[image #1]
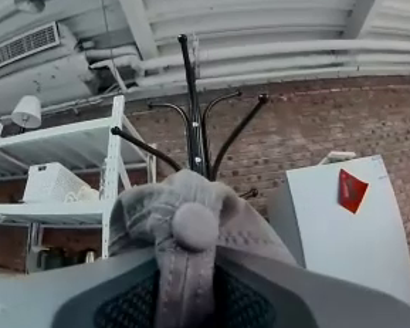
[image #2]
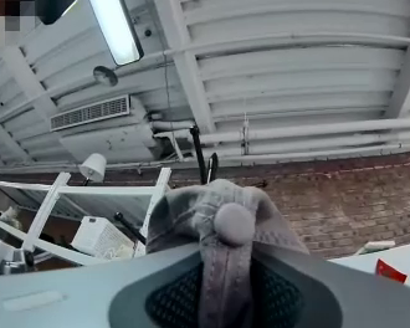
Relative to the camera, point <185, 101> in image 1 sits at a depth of six feet.
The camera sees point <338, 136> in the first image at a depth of five feet.
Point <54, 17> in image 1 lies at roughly four feet from the camera.
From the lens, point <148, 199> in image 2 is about four feet away.
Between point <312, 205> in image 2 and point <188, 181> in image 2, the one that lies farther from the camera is point <188, 181> in image 2.
